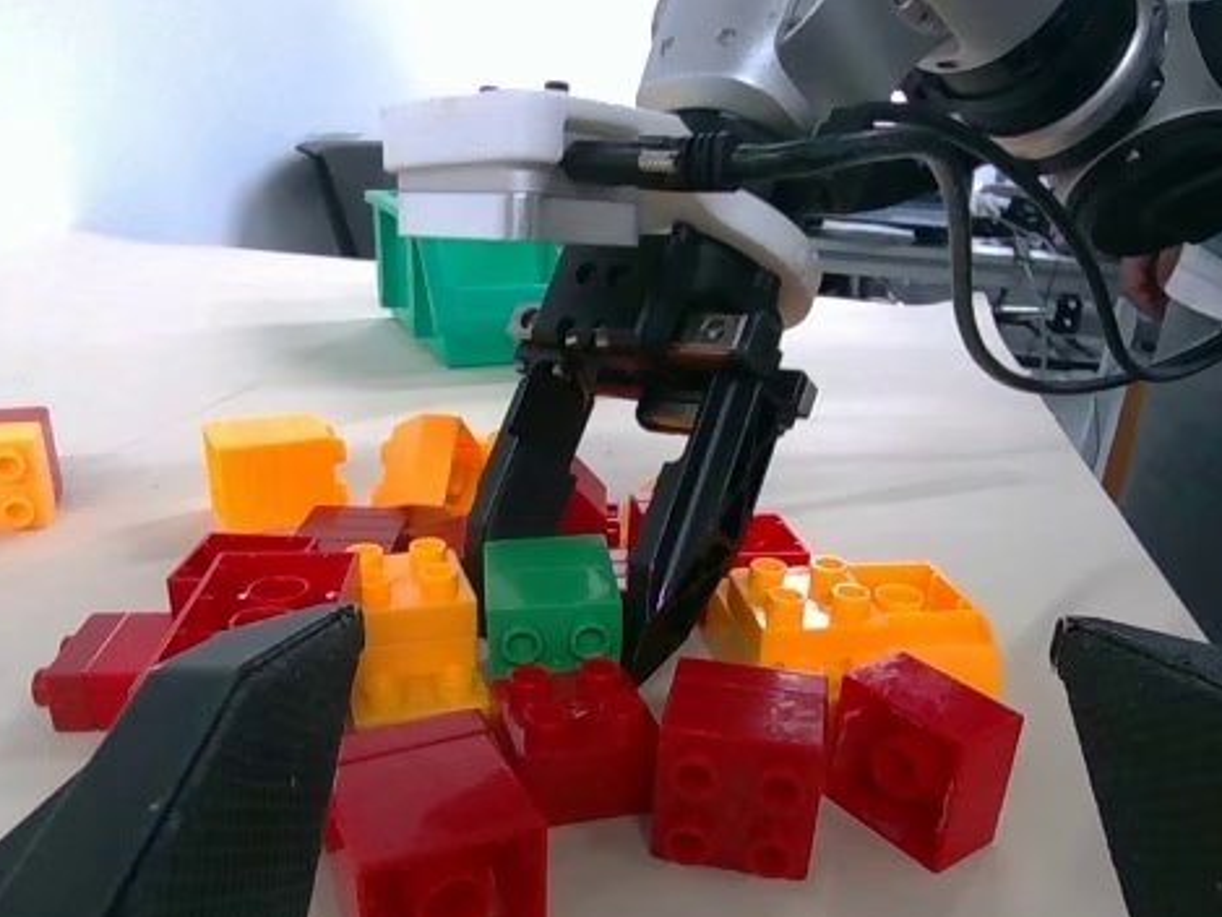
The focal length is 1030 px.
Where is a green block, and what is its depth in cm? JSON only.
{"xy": [553, 597], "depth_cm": 21.5}
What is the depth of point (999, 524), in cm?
37.6
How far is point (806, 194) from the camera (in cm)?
24.6
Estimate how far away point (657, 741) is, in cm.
20.0
